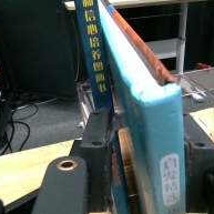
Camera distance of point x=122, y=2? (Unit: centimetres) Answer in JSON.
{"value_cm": 132.1}
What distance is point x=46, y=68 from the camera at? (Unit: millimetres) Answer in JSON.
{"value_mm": 1682}
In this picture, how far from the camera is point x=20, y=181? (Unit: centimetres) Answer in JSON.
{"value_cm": 37.1}
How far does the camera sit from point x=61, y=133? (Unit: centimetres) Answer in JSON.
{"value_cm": 158.3}
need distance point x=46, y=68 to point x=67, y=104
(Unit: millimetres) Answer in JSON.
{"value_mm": 352}
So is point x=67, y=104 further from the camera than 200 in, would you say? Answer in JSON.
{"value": false}
